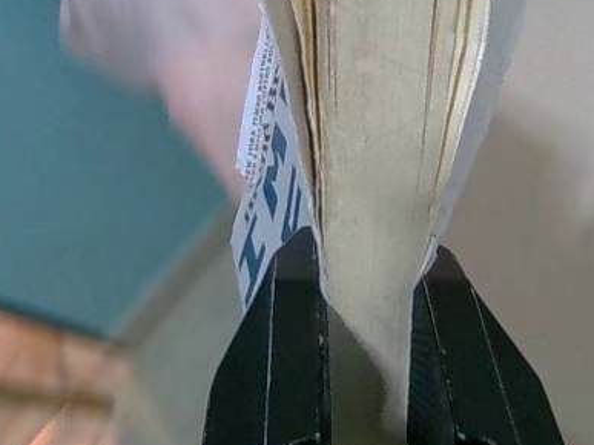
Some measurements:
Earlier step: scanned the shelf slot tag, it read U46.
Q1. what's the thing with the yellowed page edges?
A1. It looks like an old paperback book.

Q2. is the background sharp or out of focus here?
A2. Out of focus, quite blurry

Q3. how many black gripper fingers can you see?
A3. There are two black gripper fingers.

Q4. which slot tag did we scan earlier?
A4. Slot tag U46

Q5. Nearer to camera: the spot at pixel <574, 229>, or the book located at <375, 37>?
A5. book located at <375, 37>

